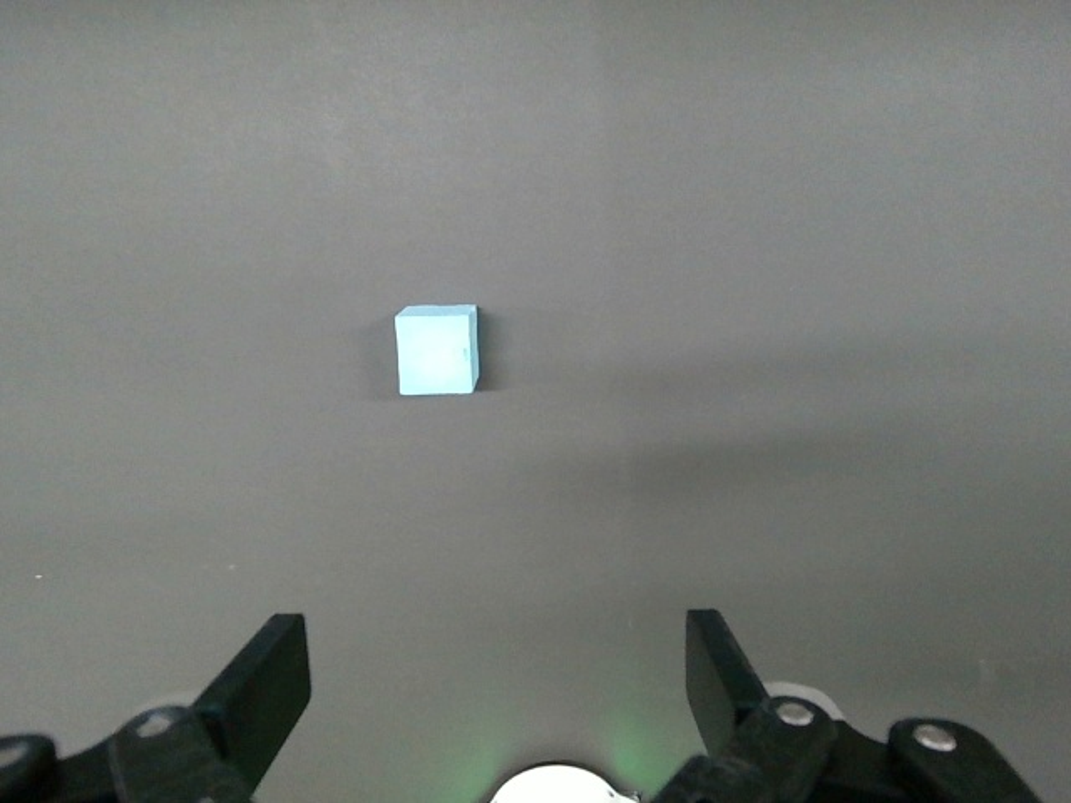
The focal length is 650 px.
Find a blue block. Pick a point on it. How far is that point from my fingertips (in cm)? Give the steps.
Where the fingertips would meet: pixel (500, 653), depth ≈ 16.4 cm
Blue block: pixel (437, 335), depth ≈ 47.2 cm
Ahead = object depth - fingertip depth = 47.2 - 16.4 = 30.8 cm
Right of the fingertips ≈ -6.5 cm
Down from the fingertips ≈ -11.5 cm
Straight-line distance = √(ahead² + right² + down²) = √(30.8² + (-6.5)² + (-11.5)²) = 33.5 cm
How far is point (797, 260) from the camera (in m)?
0.54
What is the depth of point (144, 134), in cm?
51.0
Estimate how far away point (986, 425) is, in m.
0.58
